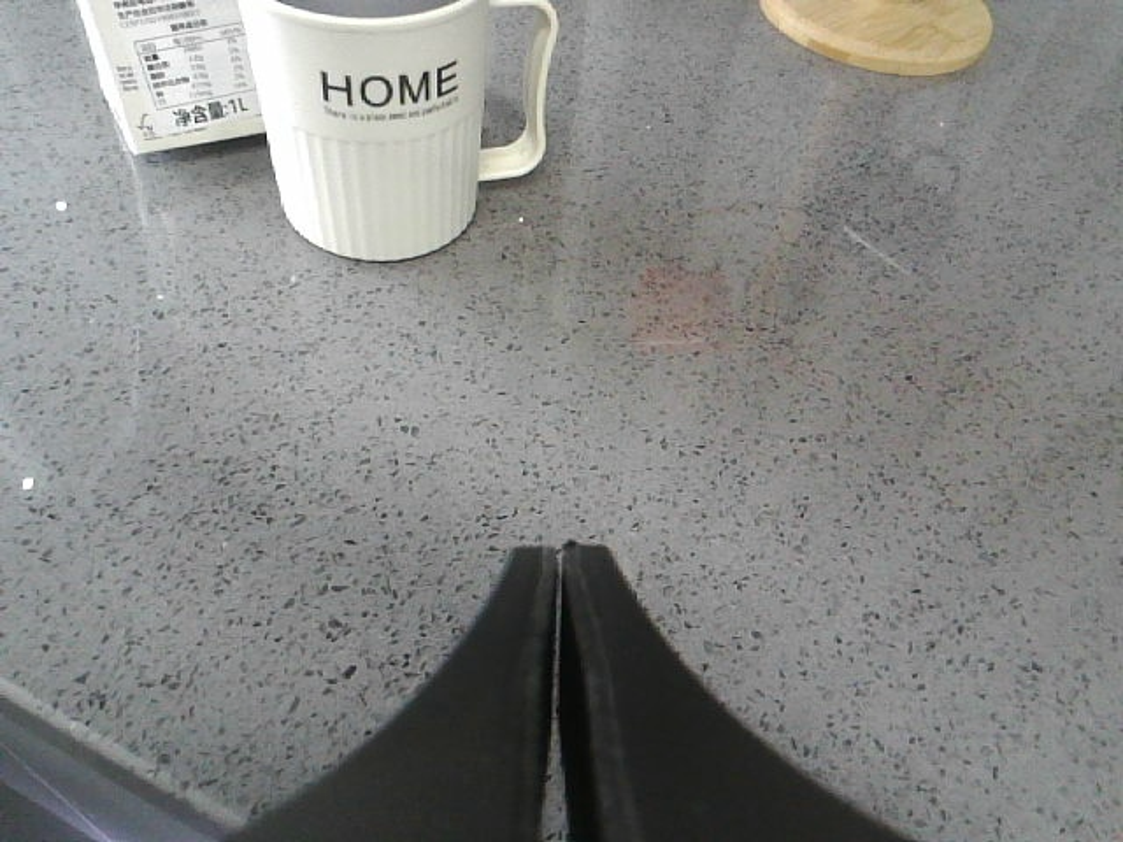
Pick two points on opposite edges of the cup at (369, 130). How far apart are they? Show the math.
Physical size ≈ 11.2 cm
Endpoints: (265, 130), (544, 130)
Size in the image = 544 - 265 = 279 px
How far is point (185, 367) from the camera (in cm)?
28.7
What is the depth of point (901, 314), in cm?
34.4
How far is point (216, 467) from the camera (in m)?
0.263
